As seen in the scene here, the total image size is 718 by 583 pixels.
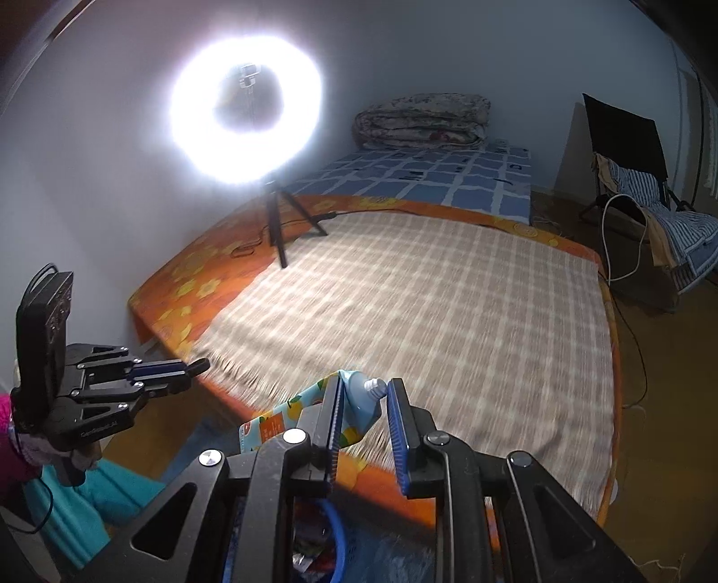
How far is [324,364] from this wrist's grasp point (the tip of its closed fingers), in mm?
247

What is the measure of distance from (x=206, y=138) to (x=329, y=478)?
55.5cm

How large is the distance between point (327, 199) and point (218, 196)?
1.482 feet

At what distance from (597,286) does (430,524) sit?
0.506m

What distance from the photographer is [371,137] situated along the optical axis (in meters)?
1.361

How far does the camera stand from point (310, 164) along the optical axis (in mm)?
1219

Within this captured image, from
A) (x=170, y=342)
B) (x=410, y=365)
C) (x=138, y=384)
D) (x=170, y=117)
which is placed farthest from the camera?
(x=170, y=117)

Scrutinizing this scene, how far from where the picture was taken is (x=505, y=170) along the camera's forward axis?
935 millimetres

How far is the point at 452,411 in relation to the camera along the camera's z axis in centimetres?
29.4

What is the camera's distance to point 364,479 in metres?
0.259

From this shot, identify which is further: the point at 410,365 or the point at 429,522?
the point at 410,365

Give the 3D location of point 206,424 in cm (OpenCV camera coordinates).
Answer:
(-44.3, 32.1, 65.1)

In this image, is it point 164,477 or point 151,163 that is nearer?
point 164,477

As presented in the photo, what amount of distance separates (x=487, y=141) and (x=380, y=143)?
0.696m

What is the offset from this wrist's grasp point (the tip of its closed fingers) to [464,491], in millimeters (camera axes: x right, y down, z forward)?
(24, 7, -77)

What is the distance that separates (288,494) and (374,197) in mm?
811

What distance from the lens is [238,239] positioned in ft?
2.406

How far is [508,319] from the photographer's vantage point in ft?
1.232

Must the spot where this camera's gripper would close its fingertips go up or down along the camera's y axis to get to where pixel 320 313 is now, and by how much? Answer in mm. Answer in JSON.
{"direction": "up", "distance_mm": 35}

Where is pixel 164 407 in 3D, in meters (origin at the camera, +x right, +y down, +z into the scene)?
(-0.662, 0.321, 0.710)

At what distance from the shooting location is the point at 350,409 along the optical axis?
0.394 feet

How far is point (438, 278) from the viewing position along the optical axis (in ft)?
1.501

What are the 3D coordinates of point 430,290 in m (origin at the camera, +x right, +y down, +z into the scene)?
(0.112, -0.035, 0.439)

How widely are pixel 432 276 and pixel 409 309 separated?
8.7 cm

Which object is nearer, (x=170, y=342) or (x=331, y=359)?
(x=331, y=359)

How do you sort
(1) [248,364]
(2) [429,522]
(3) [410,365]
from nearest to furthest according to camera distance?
(2) [429,522] → (3) [410,365] → (1) [248,364]

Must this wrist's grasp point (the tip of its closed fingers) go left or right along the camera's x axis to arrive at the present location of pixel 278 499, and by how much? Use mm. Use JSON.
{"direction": "left", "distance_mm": 20}
